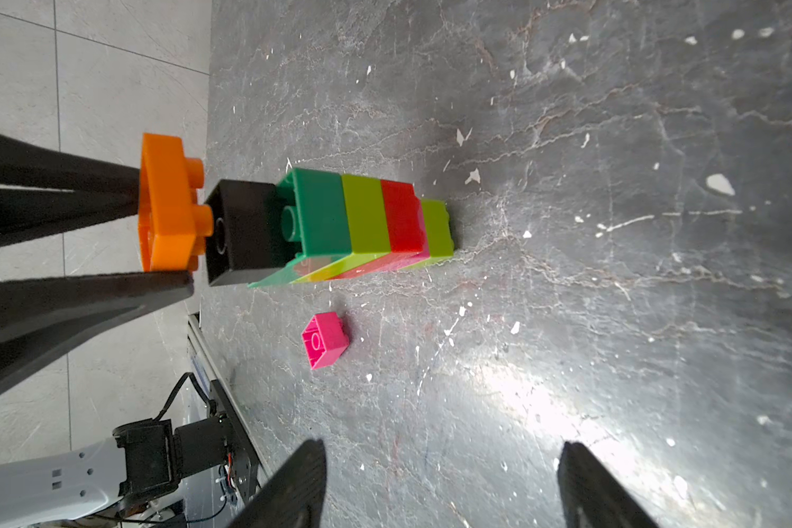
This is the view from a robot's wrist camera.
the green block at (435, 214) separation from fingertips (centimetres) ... 12
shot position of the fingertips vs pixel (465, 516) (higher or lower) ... higher
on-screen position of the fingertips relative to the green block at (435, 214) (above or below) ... below
